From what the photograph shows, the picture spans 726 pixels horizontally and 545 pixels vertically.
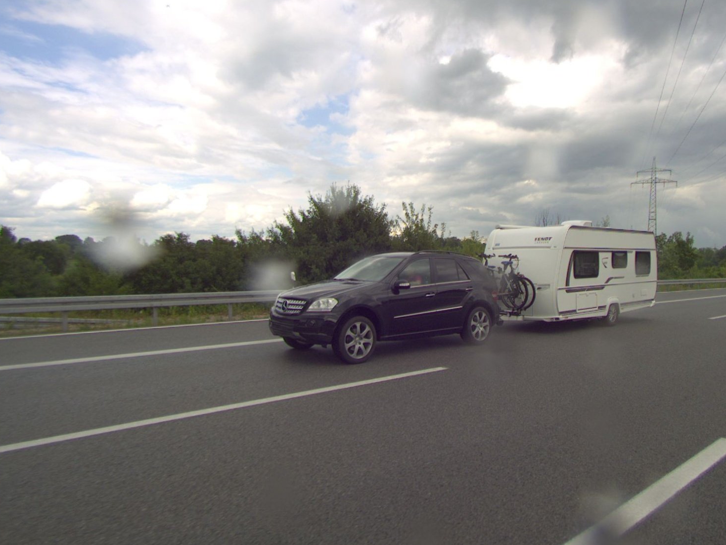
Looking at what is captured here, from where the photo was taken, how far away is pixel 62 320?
14.5m

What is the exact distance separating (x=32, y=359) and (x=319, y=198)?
1817cm

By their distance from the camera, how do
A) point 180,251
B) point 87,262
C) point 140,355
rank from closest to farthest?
point 140,355
point 87,262
point 180,251

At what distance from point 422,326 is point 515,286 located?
3.73 metres

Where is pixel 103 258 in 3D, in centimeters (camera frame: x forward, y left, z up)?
(2077, 1061, 58)

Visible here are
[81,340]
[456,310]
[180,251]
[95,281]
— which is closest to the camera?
[456,310]

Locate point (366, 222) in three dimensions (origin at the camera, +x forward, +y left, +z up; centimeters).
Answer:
(2439, -21, 238)

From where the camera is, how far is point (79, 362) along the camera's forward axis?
25.2 feet

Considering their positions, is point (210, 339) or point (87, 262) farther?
point (87, 262)

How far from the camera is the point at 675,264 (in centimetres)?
4807

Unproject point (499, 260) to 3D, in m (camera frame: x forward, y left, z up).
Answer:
(12.36, -3.51, 0.30)

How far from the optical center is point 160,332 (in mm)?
10944

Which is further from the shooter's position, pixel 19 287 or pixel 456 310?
pixel 19 287

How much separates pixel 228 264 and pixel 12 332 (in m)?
8.89

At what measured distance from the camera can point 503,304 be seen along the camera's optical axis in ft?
32.1

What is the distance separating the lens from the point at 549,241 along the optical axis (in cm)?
1147

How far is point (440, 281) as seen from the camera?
8.92 m

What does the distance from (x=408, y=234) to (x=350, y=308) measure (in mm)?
18112

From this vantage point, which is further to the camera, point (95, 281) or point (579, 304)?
point (95, 281)

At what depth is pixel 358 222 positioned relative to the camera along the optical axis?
23848 millimetres

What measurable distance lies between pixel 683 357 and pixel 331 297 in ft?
19.2

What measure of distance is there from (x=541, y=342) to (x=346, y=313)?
4131mm

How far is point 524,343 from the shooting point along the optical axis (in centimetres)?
925
